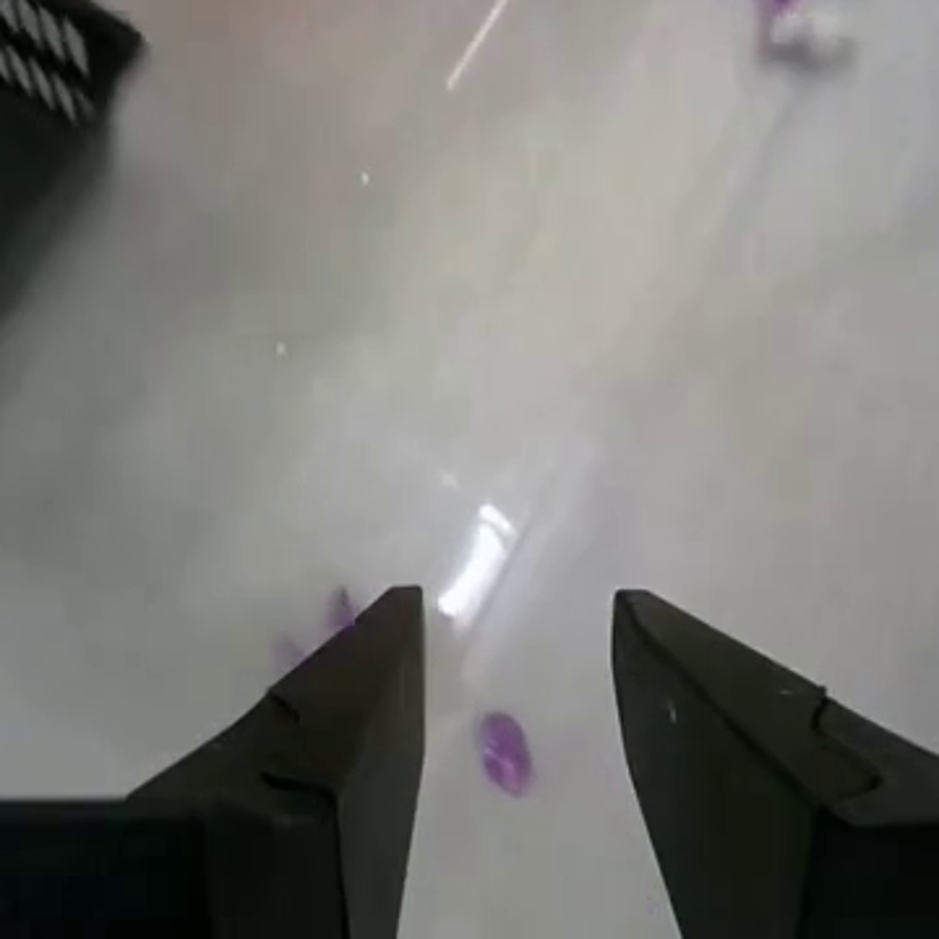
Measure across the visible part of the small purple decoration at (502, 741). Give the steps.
Actual size ≈ 2.5 cm
Endpoints: (496, 712), (514, 793)
Apparent size = sqrt((514 - 496)^2 + (793 - 712)^2) = 83 px
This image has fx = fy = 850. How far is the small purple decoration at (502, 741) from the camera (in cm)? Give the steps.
Distance from the camera = focal length * actual size / apparent size = 850 * 2.5 / 83 = 25.6 cm
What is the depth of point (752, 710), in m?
0.072
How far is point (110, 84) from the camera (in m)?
0.206
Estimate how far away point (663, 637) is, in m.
0.089
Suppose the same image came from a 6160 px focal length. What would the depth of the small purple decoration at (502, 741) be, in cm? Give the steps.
Distance from the camera = focal length * actual size / apparent size = 6160 * 2.5 / 83 = 185.5 cm
